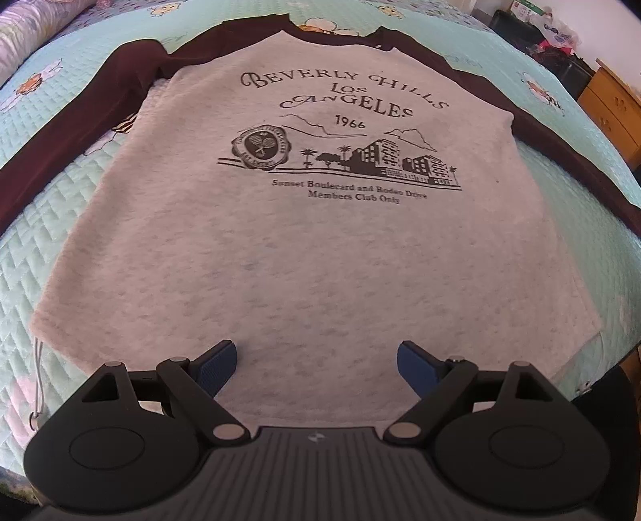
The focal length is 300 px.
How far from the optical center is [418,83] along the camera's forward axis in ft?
1.003

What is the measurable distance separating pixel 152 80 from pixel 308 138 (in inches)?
7.41

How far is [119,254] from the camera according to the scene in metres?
0.164

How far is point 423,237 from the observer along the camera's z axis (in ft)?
0.667

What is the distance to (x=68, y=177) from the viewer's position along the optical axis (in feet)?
0.661

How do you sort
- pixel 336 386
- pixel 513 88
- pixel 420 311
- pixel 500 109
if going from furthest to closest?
1. pixel 513 88
2. pixel 500 109
3. pixel 420 311
4. pixel 336 386

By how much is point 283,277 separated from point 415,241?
9.5 cm

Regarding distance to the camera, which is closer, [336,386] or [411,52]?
[336,386]

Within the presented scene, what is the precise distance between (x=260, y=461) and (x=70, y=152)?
1.071 feet

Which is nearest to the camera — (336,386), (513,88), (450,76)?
(336,386)

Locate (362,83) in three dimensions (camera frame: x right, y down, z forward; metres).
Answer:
(0.047, -0.197, 0.289)

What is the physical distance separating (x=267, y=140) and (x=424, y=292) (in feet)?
0.544

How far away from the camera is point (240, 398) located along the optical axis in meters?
0.139

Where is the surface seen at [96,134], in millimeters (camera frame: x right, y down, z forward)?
(-232, -135, 227)

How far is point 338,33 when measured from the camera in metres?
0.410

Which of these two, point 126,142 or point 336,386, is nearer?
point 336,386

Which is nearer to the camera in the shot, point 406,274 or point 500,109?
point 406,274

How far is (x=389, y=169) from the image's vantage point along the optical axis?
23.2cm

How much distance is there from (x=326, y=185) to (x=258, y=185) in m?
0.049

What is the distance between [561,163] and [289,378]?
453 millimetres

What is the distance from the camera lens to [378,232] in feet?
0.656

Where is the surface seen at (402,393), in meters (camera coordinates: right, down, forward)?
(0.046, 0.073, 0.150)

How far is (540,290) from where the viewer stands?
0.195 m
